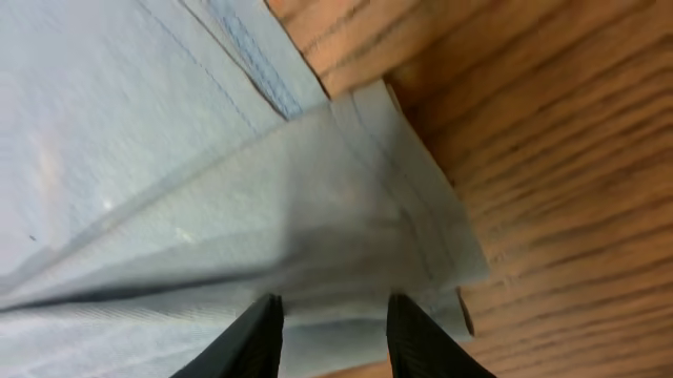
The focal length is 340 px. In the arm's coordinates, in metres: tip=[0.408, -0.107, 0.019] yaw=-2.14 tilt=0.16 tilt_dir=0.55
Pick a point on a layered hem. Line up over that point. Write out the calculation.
Layered hem: at (358, 210)
Going straight down, the gripper lands at: (344, 262)
Gap right in the image ≈ 0.005 m
Gap up in the image ≈ 0.021 m
Image right, in the arm's axes = (cos(yaw), sin(yaw)) = (cos(-2.14), sin(-2.14)) = (-0.539, -0.842)
Image up, in the arm's axes = (-sin(yaw), cos(yaw)) = (0.842, -0.539)
Move = gap right × image right + gap up × image up = 0.005 × (-0.539, -0.842) + 0.021 × (0.842, -0.539) = (0.015, -0.016) m
Target = tip + move = (0.408, -0.107) + (0.015, -0.016) = (0.423, -0.123) m
Length of the move = √(0.015² + (-0.016)²) = 0.022 m
Lined up to begin with (within 0.02 m)? 0.022 ≥ 0.02, so no
